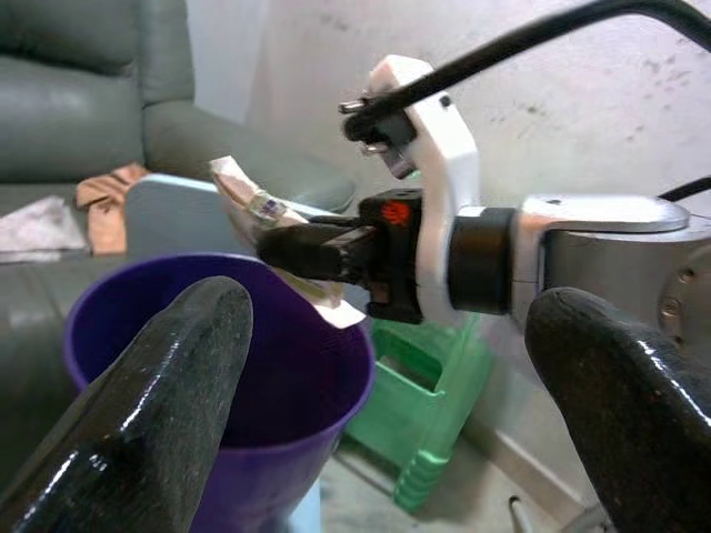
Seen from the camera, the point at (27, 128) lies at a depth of 855 millimetres.
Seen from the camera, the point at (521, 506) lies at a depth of 1002 millimetres.
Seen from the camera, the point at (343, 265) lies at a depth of 195 millimetres.
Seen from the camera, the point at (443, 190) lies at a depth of 182 millimetres.
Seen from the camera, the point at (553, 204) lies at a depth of 174 millimetres.
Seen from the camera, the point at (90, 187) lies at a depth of 842 millimetres.
